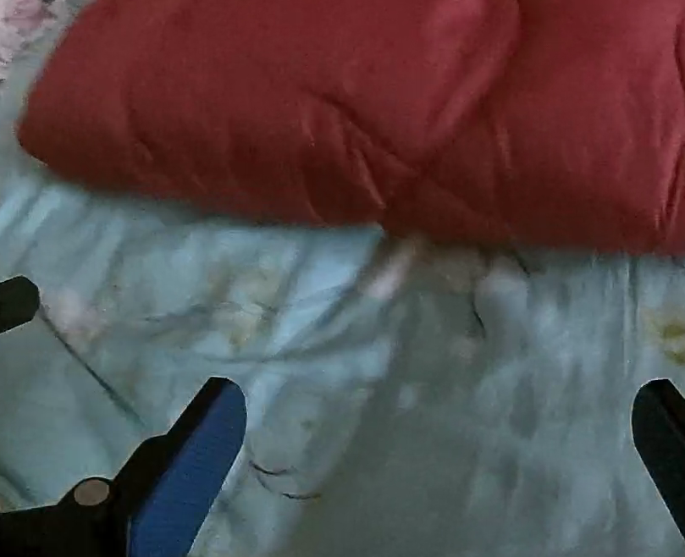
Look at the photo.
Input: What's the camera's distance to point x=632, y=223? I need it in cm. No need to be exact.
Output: 16
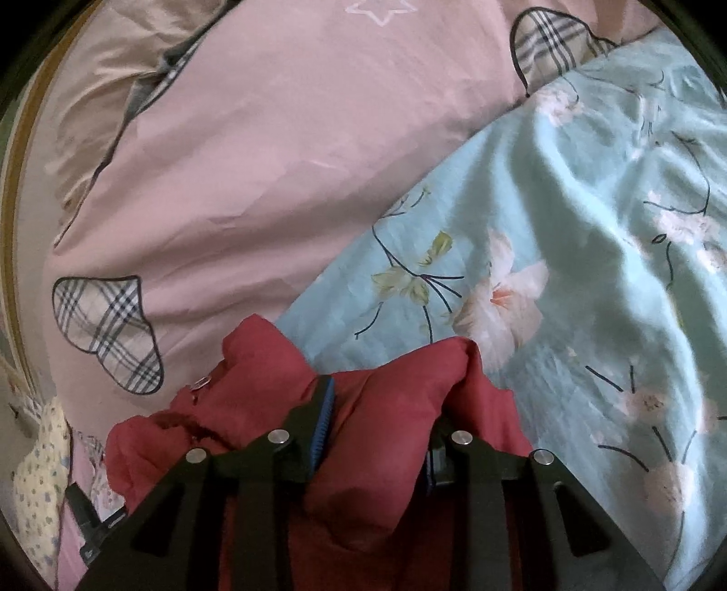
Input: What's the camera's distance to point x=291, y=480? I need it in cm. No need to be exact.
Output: 7
